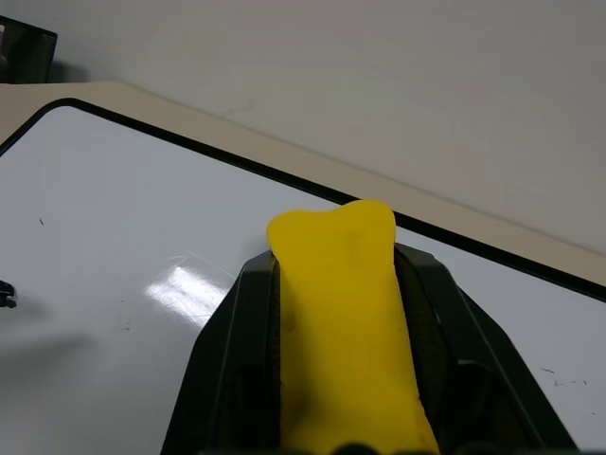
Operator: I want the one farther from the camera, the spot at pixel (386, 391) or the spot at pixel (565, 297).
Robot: the spot at pixel (565, 297)
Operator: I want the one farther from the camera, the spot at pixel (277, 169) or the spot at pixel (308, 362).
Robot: the spot at pixel (277, 169)
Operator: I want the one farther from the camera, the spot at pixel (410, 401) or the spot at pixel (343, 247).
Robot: the spot at pixel (343, 247)
